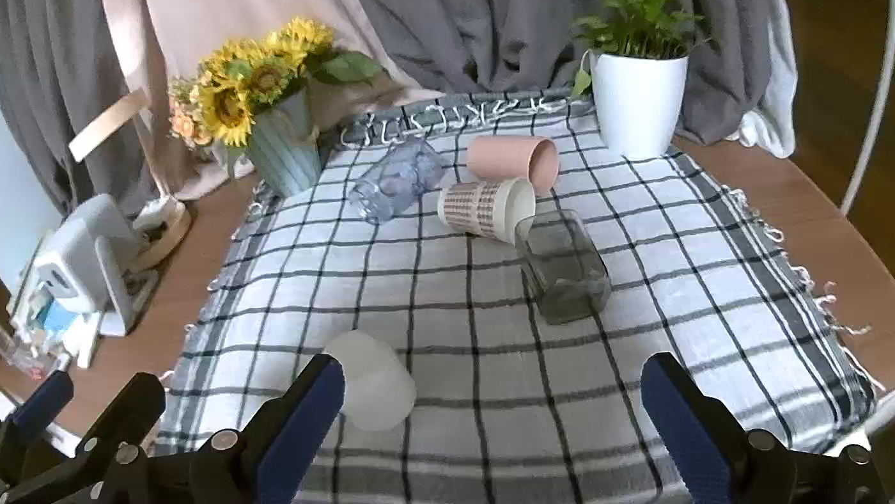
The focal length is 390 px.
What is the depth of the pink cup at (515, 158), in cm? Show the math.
True size ≈ 11.8 cm
Edge pixels: (469, 146), (558, 170)
Size in the image = √((558 − 469)² + (170 − 146)²) = 92 px
Depth = focal length × true size / size in the image = 390 × 11.8 / 92 = 50.0 cm
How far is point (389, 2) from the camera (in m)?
0.53
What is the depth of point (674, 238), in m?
0.40
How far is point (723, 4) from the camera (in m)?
0.39
